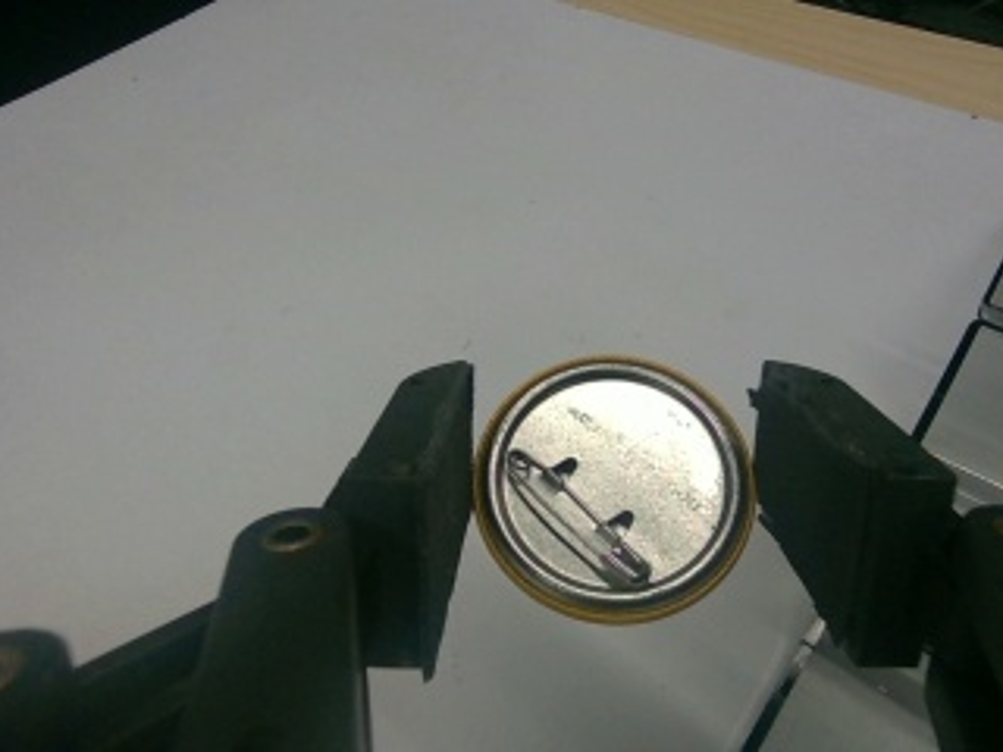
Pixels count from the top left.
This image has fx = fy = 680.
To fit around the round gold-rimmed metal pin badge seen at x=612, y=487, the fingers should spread three centimetres.
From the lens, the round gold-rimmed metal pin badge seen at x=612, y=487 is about nine centimetres away.
